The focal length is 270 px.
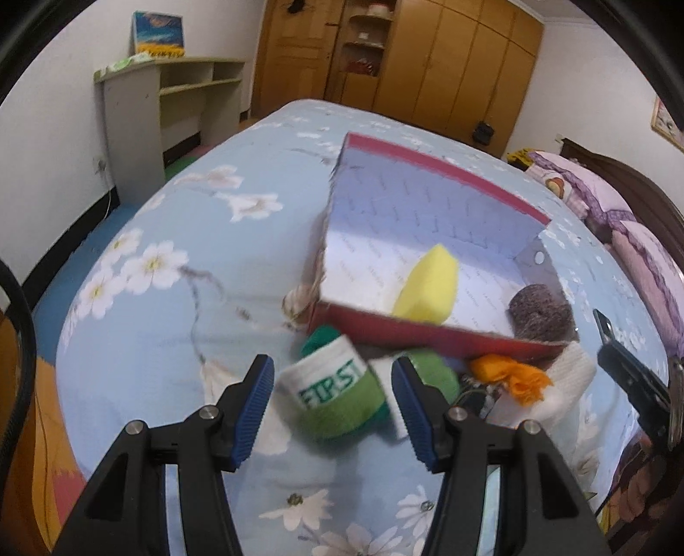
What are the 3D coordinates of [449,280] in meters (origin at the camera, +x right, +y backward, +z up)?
(0.073, -0.169, -0.001)

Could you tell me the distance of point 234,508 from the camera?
9.6 centimetres

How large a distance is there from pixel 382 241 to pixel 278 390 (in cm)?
18.1

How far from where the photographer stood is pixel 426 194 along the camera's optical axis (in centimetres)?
27.2

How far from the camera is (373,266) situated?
244mm

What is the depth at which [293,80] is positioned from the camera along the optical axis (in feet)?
8.217

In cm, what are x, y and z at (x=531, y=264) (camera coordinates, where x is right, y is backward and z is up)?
(25.7, -29.2, 2.2)

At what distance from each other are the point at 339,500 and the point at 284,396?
0.253 ft

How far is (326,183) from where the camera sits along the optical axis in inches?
13.26

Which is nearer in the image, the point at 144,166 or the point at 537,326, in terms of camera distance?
the point at 537,326

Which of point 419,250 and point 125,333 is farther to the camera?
point 419,250

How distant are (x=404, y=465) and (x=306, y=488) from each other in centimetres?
6.4

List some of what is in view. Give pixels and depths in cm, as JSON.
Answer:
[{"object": "yellow sponge", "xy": [428, 288], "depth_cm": 16.4}, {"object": "red box", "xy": [432, 333], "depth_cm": 16.6}, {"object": "bed", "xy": [177, 326], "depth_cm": 15.8}]

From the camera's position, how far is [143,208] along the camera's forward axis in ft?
0.860

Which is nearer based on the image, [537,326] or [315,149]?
[537,326]

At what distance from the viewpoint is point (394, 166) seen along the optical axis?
249mm

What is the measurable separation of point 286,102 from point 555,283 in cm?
341.3

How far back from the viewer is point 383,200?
284mm
